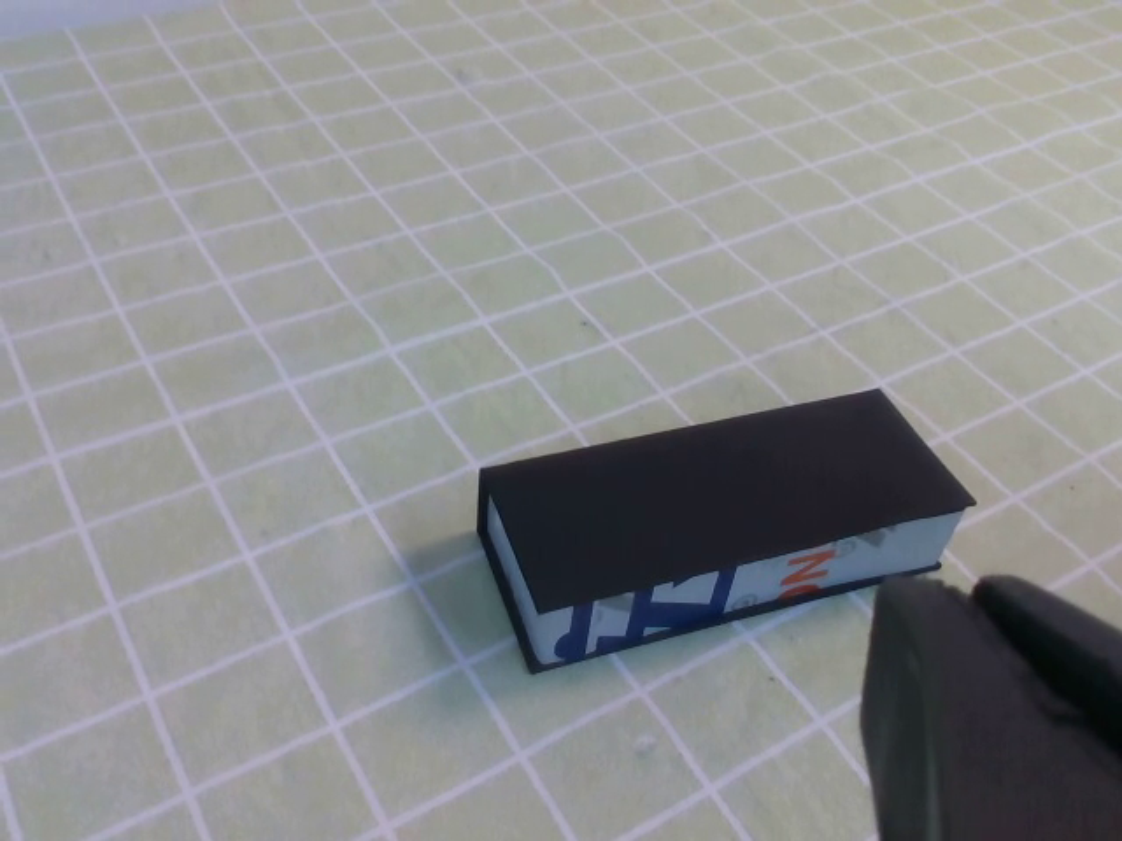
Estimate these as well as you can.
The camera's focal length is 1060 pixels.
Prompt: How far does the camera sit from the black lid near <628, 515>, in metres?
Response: I'd estimate 0.371 metres.

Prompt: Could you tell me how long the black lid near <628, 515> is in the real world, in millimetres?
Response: I make the black lid near <628, 515> about 162 millimetres.

